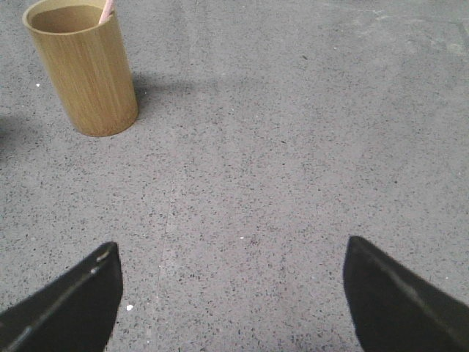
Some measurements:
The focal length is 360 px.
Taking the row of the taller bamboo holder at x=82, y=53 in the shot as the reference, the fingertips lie below it.
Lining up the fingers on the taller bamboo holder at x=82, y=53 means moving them 5.5 inches to the left and 2.1 inches up.
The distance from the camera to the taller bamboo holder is 13.0 inches.
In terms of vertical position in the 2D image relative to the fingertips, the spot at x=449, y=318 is further down.
